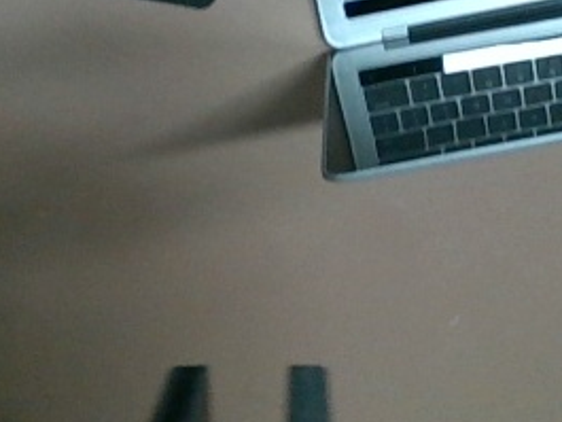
Seen from the camera, the surface at (253, 372) lies further off than the surface at (257, 34) by about 101 mm.
Of the surface at (83, 327) and the surface at (476, 9), the one in front from the camera's view is the surface at (476, 9).
As far as I can tell, the surface at (541, 276) is 540 mm from the camera.
The distance between the lens and the surface at (249, 333) is 568 mm.
In the real scene, the surface at (83, 327) and the surface at (476, 9) are separated by 331 mm, point to point.
As the crow flies, the surface at (541, 276) to the surface at (253, 372) is 204 mm.
The surface at (49, 225) lies at roughly 540 mm from the camera.
As the crow flies, the surface at (249, 333) to the surface at (49, 225) is 150 mm.
